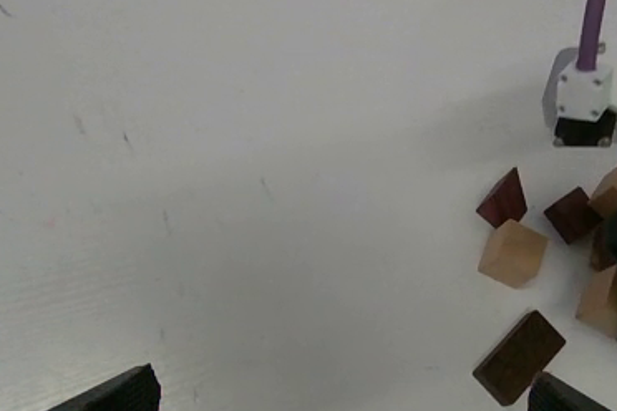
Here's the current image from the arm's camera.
**Question:** Exercise: find the lateral displacement from the fingertips to the dark reddish-brown block at [505, 201].
**Answer:** 9.6 centimetres to the right

**Question:** The light tan block at [511, 257] right of the gripper? Reply YES or NO.
**Answer:** YES

**Question:** The dark brown wood block at [508, 370] sideways from the fingers: how far?
**Answer:** 9.4 centimetres to the right

**Question:** Quick check: fingertips to the dark reddish-brown block at [505, 201], along the approach axis, how far?
**Answer:** approximately 24.6 centimetres

**Question:** How far in the gripper's pointing direction does the dark brown wood block at [508, 370] lie beyond the fingertips?
**Answer:** approximately 14.6 centimetres

